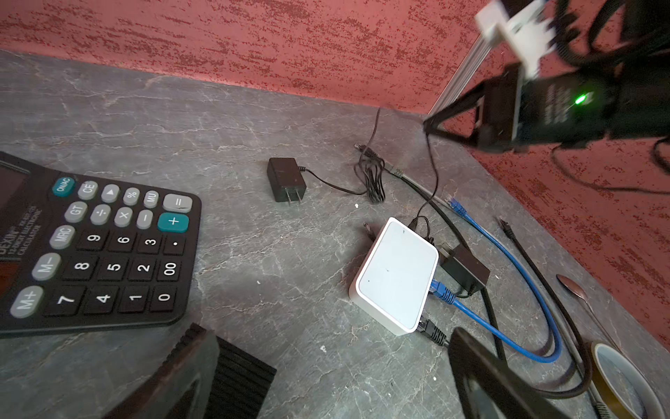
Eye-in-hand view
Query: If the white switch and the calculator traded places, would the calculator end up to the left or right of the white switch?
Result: Right
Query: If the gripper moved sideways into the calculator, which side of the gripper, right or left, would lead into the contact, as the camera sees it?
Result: Left
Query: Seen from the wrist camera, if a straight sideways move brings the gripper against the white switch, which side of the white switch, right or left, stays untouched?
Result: Right
